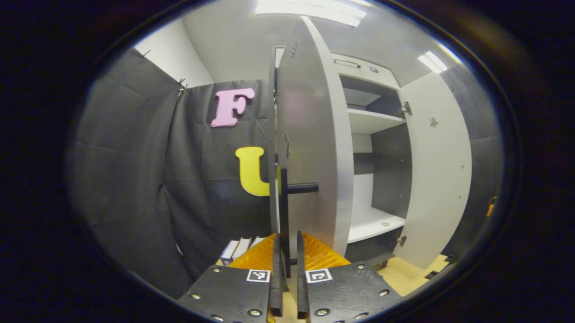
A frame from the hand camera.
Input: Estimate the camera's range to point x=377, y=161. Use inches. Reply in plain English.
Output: The camera is separated from point x=377, y=161 by 25.4in.
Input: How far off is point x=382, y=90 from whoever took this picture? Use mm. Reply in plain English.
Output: The camera is separated from point x=382, y=90 by 432mm.
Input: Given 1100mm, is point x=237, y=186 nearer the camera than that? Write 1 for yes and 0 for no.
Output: 1
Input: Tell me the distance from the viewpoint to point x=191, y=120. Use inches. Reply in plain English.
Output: From where the picture was taken, point x=191, y=120 is about 31.1in away.
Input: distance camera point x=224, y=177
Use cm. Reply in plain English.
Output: From the viewpoint of this photo, point x=224, y=177 is 80.9cm away.
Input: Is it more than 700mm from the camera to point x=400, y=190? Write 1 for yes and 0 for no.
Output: 0
